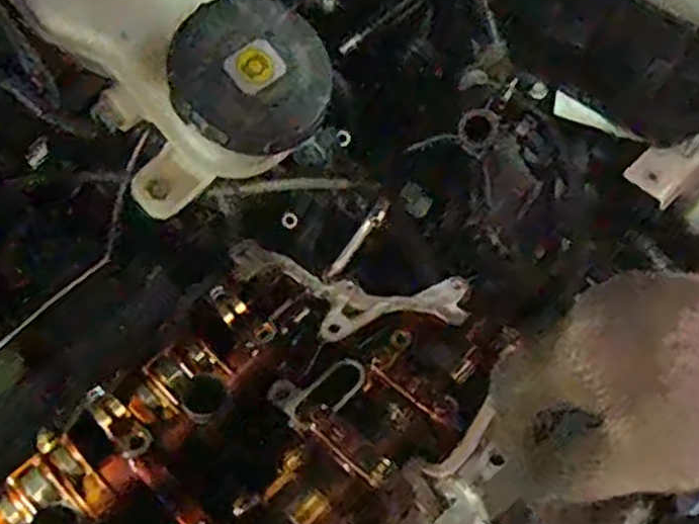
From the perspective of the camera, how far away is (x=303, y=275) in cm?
48.9

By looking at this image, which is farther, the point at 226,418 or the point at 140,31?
the point at 226,418

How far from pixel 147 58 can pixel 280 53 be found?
0.065 meters

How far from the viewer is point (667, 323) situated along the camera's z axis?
295 millimetres

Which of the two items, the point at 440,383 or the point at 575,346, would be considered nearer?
the point at 575,346

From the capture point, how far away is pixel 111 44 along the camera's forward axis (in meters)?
0.340

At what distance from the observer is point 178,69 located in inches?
12.51

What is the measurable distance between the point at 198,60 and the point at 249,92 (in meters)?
0.025

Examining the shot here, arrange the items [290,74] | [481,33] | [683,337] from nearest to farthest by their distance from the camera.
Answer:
[683,337]
[290,74]
[481,33]

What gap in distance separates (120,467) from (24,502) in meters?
0.053

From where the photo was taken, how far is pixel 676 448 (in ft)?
0.954

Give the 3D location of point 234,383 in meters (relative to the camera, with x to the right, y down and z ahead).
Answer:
(-0.068, 0.072, 0.444)

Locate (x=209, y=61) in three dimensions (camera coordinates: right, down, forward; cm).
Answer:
(-6.0, -8.6, 31.8)

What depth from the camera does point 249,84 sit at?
0.320m

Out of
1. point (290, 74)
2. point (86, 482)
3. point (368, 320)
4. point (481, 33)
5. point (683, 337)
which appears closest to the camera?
point (683, 337)

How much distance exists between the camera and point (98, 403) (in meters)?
0.430

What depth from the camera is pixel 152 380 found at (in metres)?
0.445

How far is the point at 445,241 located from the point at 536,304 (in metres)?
0.078

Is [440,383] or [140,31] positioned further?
[440,383]

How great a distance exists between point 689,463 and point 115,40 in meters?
0.301

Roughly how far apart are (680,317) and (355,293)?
0.722 ft

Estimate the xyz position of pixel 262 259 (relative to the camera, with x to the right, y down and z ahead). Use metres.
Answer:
(-0.058, -0.002, 0.500)

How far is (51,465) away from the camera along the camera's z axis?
41.8 centimetres
